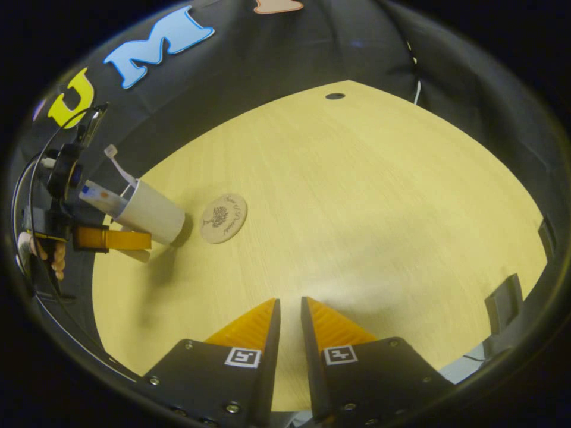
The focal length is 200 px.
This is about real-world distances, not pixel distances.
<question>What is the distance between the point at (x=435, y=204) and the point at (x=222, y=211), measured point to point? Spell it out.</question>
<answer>Thirty centimetres.</answer>
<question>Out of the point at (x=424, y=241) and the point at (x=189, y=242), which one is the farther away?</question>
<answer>The point at (x=189, y=242).</answer>
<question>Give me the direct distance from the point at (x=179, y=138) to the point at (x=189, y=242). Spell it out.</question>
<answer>Forty-eight centimetres.</answer>
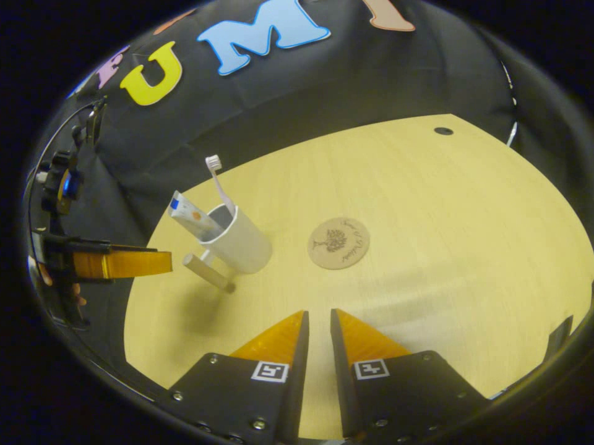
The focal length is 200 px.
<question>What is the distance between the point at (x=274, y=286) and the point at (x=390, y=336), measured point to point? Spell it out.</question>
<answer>Sixteen centimetres.</answer>
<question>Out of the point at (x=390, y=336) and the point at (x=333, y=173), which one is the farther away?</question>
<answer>The point at (x=333, y=173).</answer>
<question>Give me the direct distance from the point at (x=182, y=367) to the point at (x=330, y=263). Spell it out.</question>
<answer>Thirty-two centimetres.</answer>
